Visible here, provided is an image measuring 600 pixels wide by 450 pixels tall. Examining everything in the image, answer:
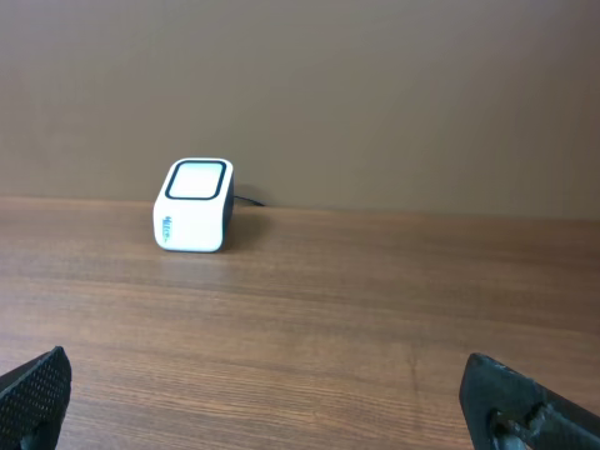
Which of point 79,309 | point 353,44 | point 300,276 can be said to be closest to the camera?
point 79,309

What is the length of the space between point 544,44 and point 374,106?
8.28 inches

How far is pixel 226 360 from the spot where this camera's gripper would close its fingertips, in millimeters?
271

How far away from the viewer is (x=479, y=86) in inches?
21.41

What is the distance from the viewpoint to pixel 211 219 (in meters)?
0.492

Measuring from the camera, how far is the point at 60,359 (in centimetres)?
8.7

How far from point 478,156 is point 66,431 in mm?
572

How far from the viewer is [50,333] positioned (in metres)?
0.369

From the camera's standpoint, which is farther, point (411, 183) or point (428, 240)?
point (411, 183)

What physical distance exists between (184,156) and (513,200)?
492mm

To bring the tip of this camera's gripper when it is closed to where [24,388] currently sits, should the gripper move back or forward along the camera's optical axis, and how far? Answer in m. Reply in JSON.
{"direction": "back", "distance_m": 0.022}

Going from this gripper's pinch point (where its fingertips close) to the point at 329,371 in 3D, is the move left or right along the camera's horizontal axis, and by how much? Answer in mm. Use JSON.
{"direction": "right", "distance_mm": 32}

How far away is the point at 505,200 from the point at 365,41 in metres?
0.304

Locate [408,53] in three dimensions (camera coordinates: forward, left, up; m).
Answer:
(0.531, -0.138, 0.221)

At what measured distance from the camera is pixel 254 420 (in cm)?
29.4

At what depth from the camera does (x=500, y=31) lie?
0.513m

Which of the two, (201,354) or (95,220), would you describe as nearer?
(201,354)

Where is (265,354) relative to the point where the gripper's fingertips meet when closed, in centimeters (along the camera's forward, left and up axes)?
(26.0, 2.3, -7.9)

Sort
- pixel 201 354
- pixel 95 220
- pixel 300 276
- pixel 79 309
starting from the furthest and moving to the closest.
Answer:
pixel 95 220 → pixel 300 276 → pixel 79 309 → pixel 201 354

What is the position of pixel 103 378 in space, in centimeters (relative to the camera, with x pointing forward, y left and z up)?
(32.3, 16.4, -12.7)

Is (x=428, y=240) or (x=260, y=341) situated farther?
(x=428, y=240)

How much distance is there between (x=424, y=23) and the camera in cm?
51.4

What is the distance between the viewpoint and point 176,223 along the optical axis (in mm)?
495

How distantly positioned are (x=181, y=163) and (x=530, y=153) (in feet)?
1.575

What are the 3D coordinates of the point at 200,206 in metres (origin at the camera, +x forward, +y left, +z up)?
(0.494, 0.124, 0.022)

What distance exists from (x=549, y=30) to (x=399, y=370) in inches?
17.62

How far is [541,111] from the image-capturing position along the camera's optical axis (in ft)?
1.811
